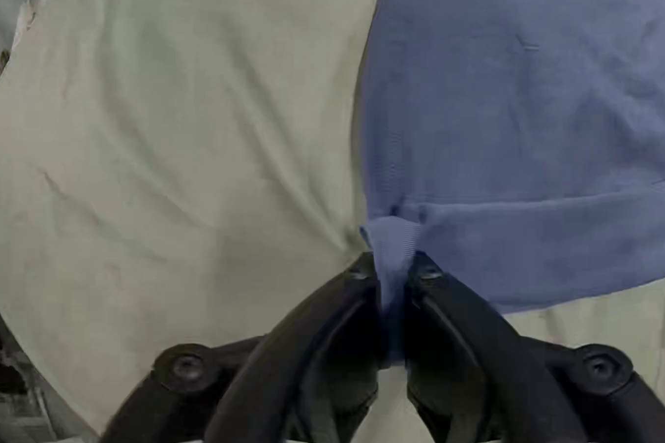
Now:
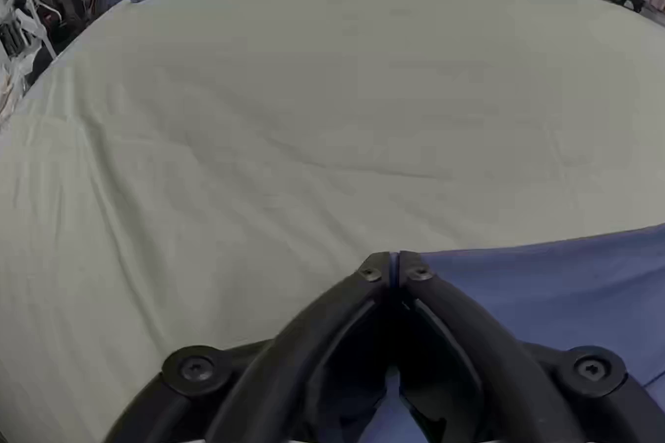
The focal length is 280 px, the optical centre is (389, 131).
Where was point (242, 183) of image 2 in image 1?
out of view
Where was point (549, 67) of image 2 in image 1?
out of view
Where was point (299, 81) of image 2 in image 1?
out of view
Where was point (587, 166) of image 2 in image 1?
out of view
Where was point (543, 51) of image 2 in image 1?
out of view
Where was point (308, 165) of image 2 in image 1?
out of view
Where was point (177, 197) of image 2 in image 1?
out of view
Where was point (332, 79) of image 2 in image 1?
out of view
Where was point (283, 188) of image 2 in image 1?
out of view
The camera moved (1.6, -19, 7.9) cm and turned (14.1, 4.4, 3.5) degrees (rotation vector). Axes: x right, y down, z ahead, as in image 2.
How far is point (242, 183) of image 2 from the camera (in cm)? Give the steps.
Match in image 1: out of view, so can't triangulate
Depth by eye ≈ 19.7 cm
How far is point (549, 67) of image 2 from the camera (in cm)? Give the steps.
Match in image 1: out of view, so can't triangulate
Depth by eye ≈ 34.6 cm
